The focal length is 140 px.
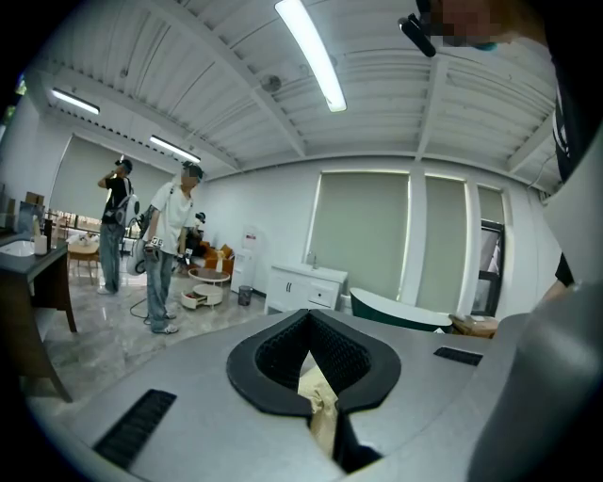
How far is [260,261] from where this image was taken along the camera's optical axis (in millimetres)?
2649

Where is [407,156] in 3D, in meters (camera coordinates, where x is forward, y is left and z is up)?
(1.872, -1.691, 1.399)

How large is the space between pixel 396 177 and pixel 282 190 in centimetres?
207.0

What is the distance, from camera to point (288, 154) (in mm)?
2531

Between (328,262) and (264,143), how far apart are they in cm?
249.3

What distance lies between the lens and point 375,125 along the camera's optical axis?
155.9cm

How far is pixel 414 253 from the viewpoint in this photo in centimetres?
172.7

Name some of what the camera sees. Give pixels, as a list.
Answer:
- clothing [316, 400]

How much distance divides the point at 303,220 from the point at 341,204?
693 millimetres

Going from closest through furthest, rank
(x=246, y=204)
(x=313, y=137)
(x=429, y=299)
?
1. (x=429, y=299)
2. (x=313, y=137)
3. (x=246, y=204)

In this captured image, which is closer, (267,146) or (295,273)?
(295,273)

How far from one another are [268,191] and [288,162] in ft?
2.408

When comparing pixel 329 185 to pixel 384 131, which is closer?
pixel 384 131

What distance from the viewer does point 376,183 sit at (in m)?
2.104

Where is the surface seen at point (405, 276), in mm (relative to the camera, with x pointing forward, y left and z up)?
(1734, -1400, -505)

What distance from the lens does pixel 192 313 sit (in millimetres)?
1367

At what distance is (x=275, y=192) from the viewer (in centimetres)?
276.6

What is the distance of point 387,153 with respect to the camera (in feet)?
6.051
